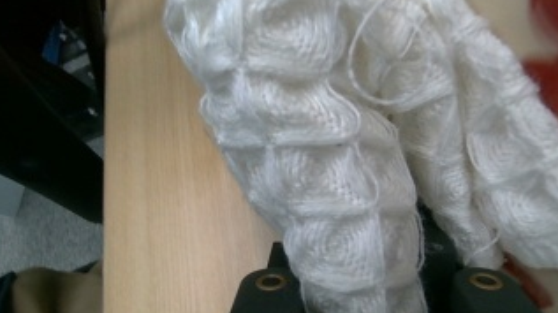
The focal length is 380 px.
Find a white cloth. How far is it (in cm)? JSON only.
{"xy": [349, 185], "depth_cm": 6.8}
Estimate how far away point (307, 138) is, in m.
0.07
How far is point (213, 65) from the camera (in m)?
0.07
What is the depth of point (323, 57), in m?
0.07
